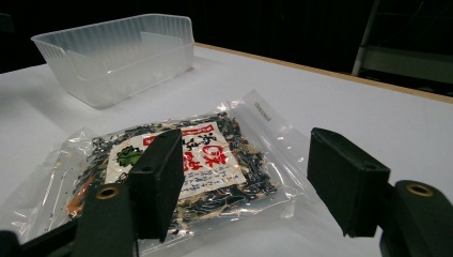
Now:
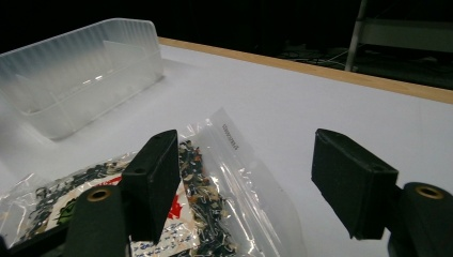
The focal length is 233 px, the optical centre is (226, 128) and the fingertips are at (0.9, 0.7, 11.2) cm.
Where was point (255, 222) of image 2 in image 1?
[291, 170]
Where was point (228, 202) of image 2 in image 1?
[266, 155]
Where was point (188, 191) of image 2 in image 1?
[231, 146]
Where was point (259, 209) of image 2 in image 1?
[293, 162]
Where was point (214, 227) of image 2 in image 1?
[257, 170]
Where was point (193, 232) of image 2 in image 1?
[240, 173]
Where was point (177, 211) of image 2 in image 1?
[223, 159]
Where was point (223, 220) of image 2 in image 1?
[264, 166]
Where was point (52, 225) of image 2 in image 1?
[113, 163]
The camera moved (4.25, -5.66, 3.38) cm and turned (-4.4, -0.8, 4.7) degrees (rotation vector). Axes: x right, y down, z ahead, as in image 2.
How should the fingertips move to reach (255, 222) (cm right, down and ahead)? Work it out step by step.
Match in image 1: (291, 170)
Lens distortion: small
Corrected for the turn = (291, 170) rotated by (4.4, 0.8, -4.7) degrees = (296, 146)
Shift in y = 146 − 222 = -76 px
Pixels from centre = 146 − 128 = 18 px
Depth = (focal length × move down − pixels from centre × move ahead) ÷ shift = (233 × (-5.66) − 18 × 3.38) ÷ (-76) = (-1318.78 − 60.84) ÷ (-76) = -1379.62 ÷ (-76) = 18.2 cm
Right of the camera = (x − centre x) × depth ÷ focal length = (255 − 226) × 18.2 ÷ 233 = 2.3 cm
Down from the camera = (y − centre y) × depth ÷ focal length = (222 − 128) × 18.2 ÷ 233 = 7.3 cm
From the fingertips = (right, down, depth) − fingertips = (2.3, 7.3, 18.2) − (0.9, 0.7, 11.2) = (1.4, 6.6, 7.0) cm
Would the fingertips close on that exact spot? no
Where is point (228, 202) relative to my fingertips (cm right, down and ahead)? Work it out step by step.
Match in image 1: (266, 155)
Lens distortion: small
Corrected for the turn = (266, 155) rotated by (4.4, 0.8, -4.7) degrees = (270, 134)
Shift in y = 134 − 202 = -68 px
Pixels from centre = 134 − 128 = 6 px
Depth = (focal length × move down − pixels from centre × move ahead) ÷ shift = (233 × (-5.66) − 6 × 3.38) ÷ (-68) = (-1318.78 − 20.28) ÷ (-68) = -1339.06 ÷ (-68) = 19.7 cm
Right of the camera = (x − centre x) × depth ÷ focal length = (228 − 226) × 19.7 ÷ 233 = 0.2 cm
Down from the camera = (y − centre y) × depth ÷ focal length = (202 − 128) × 19.7 ÷ 233 = 6.3 cm
From the fingertips = (right, down, depth) − fingertips = (0.2, 6.3, 19.7) − (0.9, 0.7, 11.2) = (-0.7, 5.6, 8.5) cm
Would the fingertips close on that exact spot? no
